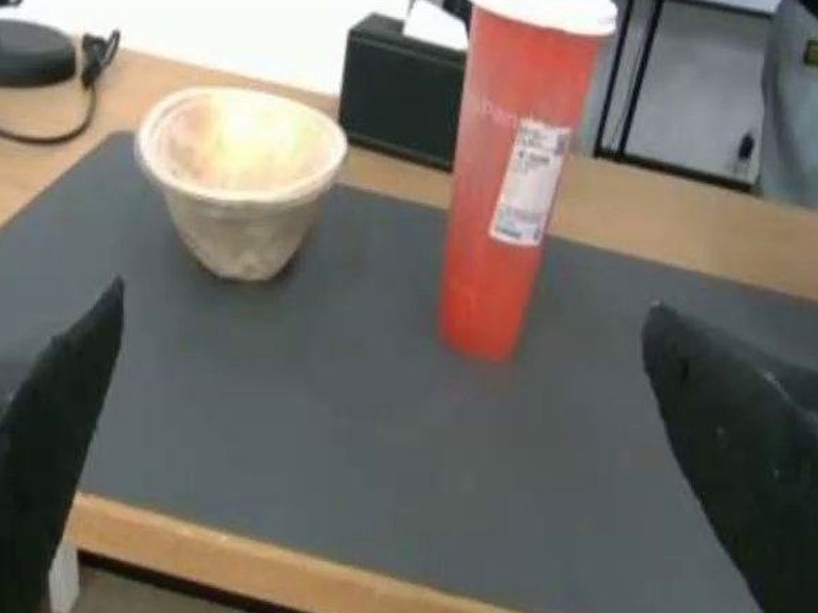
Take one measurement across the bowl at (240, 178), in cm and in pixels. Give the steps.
True size ≈ 13.2 cm
Endpoints: (140, 126), (314, 217)
Size in the image = sqrt((314 - 140)^2 + (217 - 126)^2) = 196 px
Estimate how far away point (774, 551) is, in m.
0.098
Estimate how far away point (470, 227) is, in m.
0.427
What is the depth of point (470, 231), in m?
0.428
